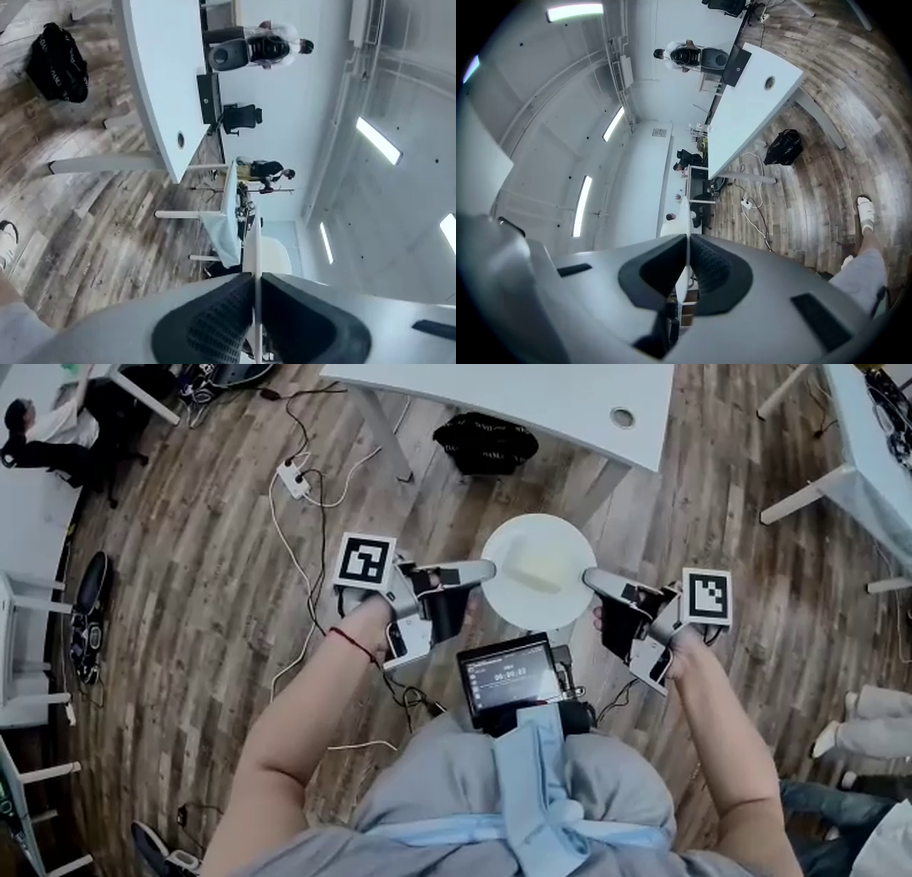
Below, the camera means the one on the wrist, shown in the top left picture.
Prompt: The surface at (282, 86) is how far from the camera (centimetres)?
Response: 321

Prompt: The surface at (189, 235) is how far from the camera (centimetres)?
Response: 245

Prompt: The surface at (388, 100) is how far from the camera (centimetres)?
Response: 226

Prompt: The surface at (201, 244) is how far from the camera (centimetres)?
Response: 297

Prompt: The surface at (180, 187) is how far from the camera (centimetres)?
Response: 225

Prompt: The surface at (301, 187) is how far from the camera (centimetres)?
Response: 487

